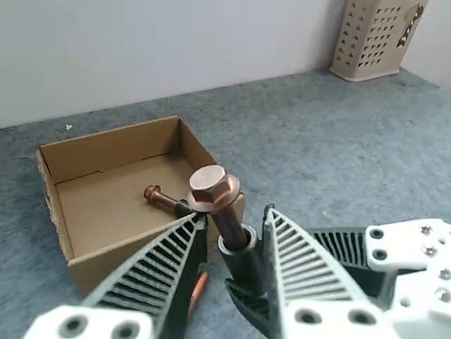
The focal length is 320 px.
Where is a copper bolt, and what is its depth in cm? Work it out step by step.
Pixel: (153, 195)
Opposite edges: (144, 191), (177, 201)
Apparent span = sqrt((177 - 144)^2 + (201 - 191)^2) = 34 px
Physical span: about 3.6 cm
Depth = focal length * physical span / apparent span = 320 * 3.6 / 34 = 33.9 cm
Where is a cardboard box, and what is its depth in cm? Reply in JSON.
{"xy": [97, 174], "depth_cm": 36.6}
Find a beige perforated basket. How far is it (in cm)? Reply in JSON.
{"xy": [378, 27], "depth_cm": 55.1}
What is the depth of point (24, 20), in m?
0.367
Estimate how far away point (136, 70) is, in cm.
46.8
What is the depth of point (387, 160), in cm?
42.9
